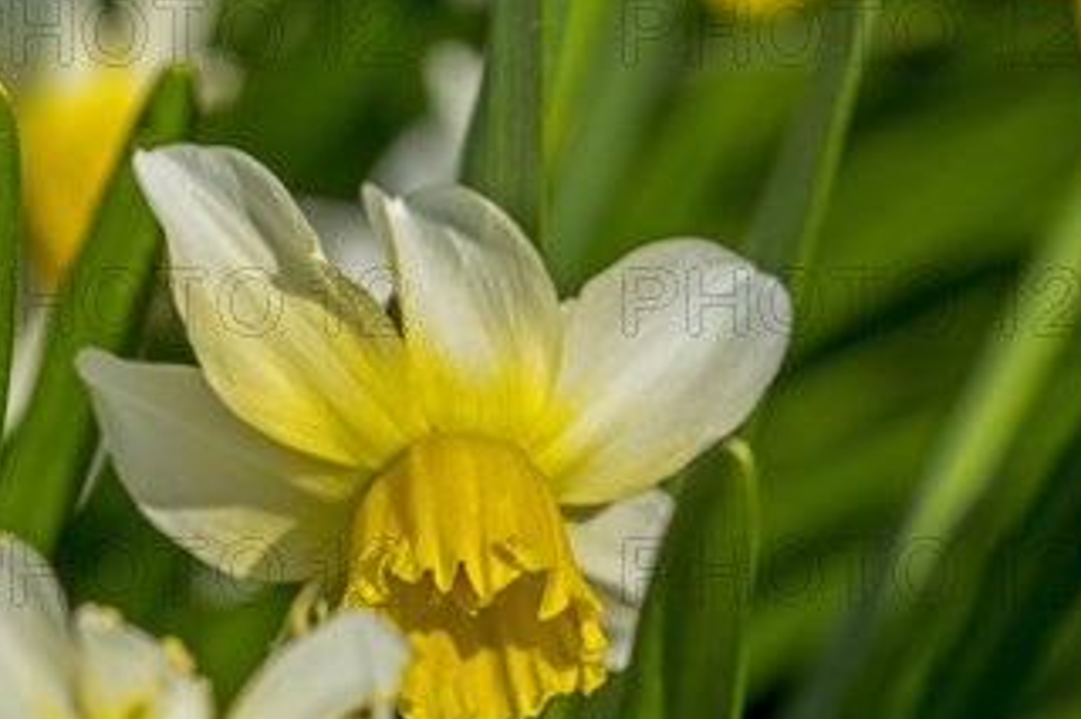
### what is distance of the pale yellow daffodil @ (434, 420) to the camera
about 18.2 inches

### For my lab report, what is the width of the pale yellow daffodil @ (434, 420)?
about 2.3 inches

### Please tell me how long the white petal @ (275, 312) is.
about 1.5 inches

